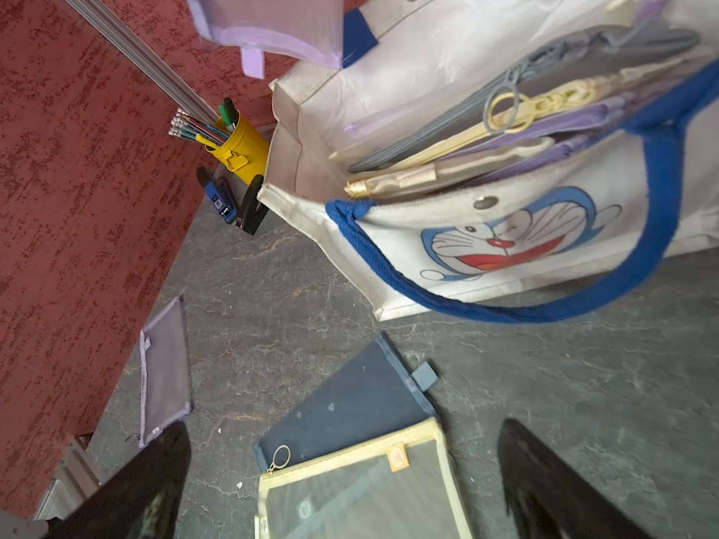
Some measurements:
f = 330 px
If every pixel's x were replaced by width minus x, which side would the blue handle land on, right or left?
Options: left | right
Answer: left
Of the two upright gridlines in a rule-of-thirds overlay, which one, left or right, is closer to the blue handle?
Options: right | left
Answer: right
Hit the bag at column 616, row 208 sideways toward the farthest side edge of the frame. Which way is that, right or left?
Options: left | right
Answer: left
